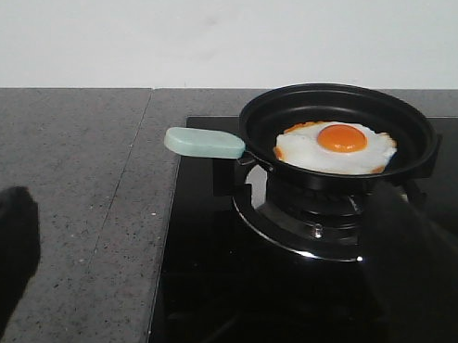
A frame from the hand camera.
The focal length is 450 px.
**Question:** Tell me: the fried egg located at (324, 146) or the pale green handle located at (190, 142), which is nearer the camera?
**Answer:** It looks like the pale green handle is nearer.

